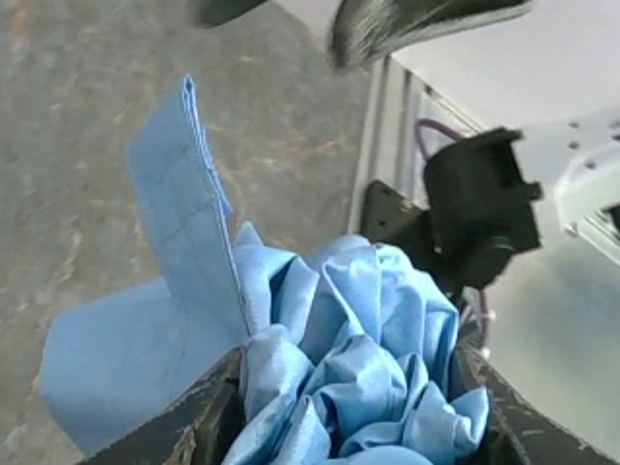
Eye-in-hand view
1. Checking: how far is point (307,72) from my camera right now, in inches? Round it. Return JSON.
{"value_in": 27}
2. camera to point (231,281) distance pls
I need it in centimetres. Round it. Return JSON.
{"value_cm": 16}
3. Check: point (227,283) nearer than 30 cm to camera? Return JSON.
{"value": true}
